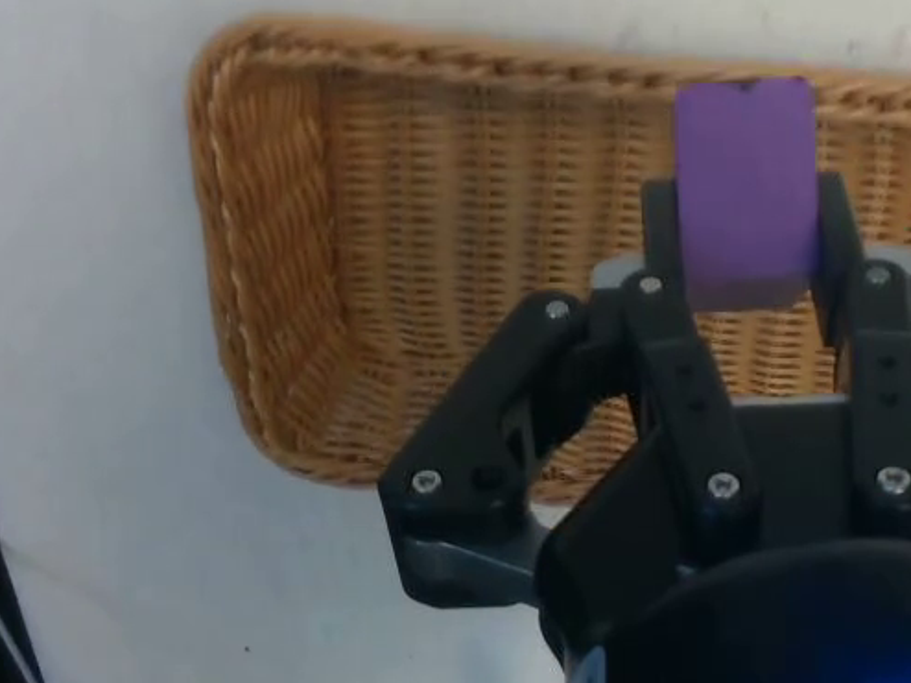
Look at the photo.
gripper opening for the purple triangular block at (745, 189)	2.5 centimetres
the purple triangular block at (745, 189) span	4.1 centimetres
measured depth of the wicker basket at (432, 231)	44.1 centimetres
